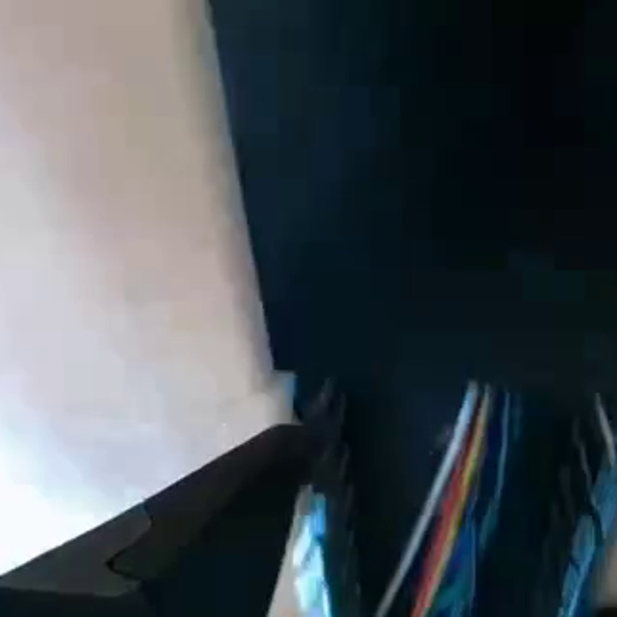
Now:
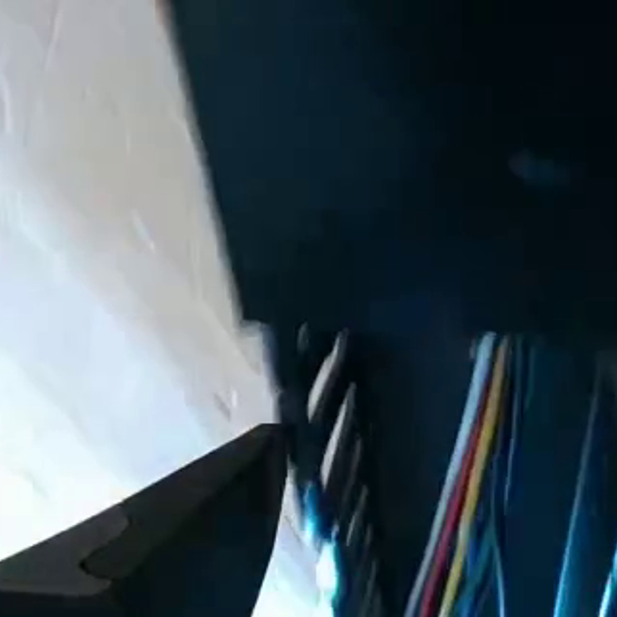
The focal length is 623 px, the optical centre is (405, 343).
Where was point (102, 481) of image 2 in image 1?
out of view
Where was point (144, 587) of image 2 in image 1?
on the gripper
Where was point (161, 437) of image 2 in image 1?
[33, 310]
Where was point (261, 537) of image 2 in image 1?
on the gripper
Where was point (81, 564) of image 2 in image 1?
on the gripper
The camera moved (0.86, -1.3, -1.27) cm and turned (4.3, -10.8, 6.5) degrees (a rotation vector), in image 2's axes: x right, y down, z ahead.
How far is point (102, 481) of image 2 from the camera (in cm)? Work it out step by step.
In image 1: out of view, so can't triangulate
Depth ~ 17.4 cm
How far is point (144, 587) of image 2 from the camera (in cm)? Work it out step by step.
In image 1: it moves with the camera, so can't triangulate
Depth ~ 6.1 cm
